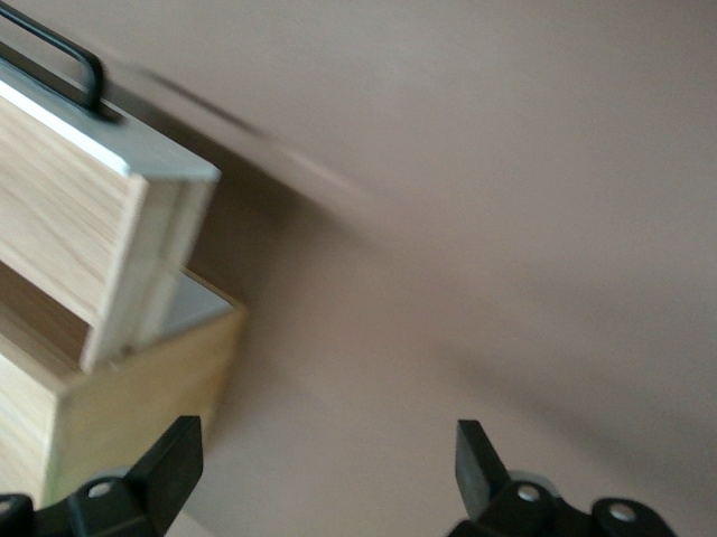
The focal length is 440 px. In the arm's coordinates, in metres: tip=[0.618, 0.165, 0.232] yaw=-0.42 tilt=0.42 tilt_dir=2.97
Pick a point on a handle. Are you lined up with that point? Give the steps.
Handle: at (87, 100)
Spot straight below the gripper: (452, 286)
Offset right in the image ≈ -0.254 m
Offset up in the image ≈ 0.153 m
Image right, in the arm's axes = (cos(yaw), sin(yaw)) = (cos(-0.42), sin(-0.42)) = (0.913, -0.408)
Image up, in the arm's axes = (-sin(yaw), cos(yaw)) = (0.408, 0.913)
Move = offset right · image right + offset up · image up = -0.254 · (0.913, -0.408) + 0.153 · (0.408, 0.913) = (-0.169, 0.243) m
Goal = tip + move = (0.618, 0.165) + (-0.169, 0.243) = (0.449, 0.408) m
Distance to move = √((-0.169)² + 0.243²) = 0.296 m
Lined up (within 0.02 m)? 0.296 ≥ 0.02, so no
